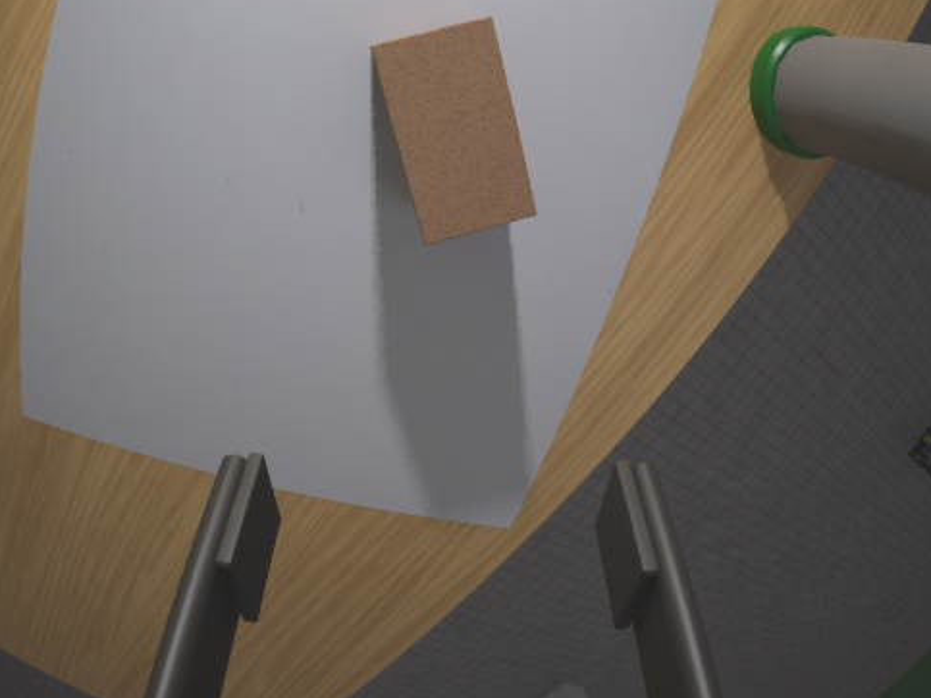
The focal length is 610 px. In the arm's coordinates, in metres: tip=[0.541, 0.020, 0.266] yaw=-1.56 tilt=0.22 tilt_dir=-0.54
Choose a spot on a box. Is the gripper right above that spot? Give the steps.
Box: pixel (455, 128)
Where the gripper would land: (391, 178)
Offset right in the image ≈ 0.027 m
Offset up in the image ≈ 0.037 m
Image right, in the arm's axes = (cos(yaw), sin(yaw)) = (cos(-1.56), sin(-1.56)) = (0.011, -1.000)
Image up, in the arm's axes = (-sin(yaw), cos(yaw)) = (1.000, 0.011)
Move = offset right × image right + offset up × image up = 0.027 × (0.011, -1.000) + 0.037 × (1.000, 0.011) = (0.037, -0.027) m
New position = tip + move = (0.541, 0.020) + (0.037, -0.027) = (0.578, -0.007) m
Distance to move = √(0.037² + (-0.027)²) = 0.046 m
Lined up (within 0.02 m)? 0.046 ≥ 0.02, so no
